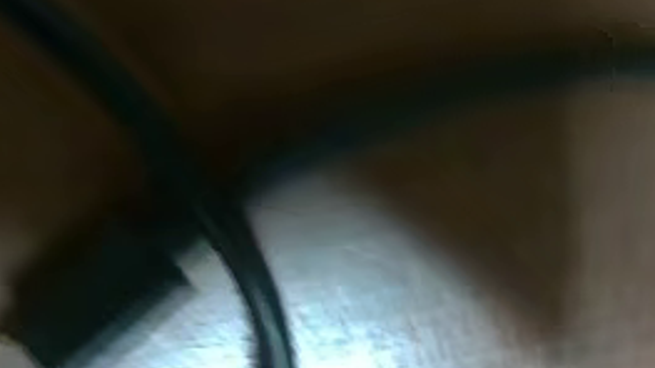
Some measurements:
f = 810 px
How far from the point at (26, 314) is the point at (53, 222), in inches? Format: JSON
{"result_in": 0.5}
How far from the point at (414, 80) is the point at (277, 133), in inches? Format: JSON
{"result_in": 0.7}
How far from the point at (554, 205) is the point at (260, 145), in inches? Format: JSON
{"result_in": 1.5}
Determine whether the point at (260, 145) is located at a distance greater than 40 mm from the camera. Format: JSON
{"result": true}
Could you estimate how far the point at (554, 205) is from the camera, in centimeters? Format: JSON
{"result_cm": 10.7}
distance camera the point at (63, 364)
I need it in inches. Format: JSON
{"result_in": 3.7}
